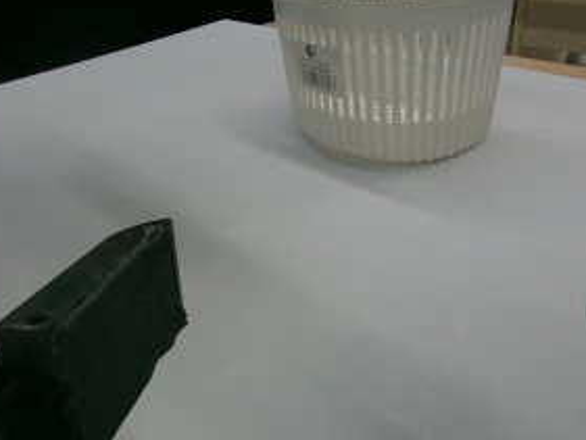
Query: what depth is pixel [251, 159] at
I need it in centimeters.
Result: About 31.4 centimeters.
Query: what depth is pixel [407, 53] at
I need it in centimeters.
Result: About 23.5 centimeters.
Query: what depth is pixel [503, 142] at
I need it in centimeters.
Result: About 29.1 centimeters.
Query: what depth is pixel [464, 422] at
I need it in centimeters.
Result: About 14.6 centimeters.
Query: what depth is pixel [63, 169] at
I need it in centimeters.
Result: About 33.5 centimeters.
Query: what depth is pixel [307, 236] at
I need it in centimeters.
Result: About 23.7 centimeters.
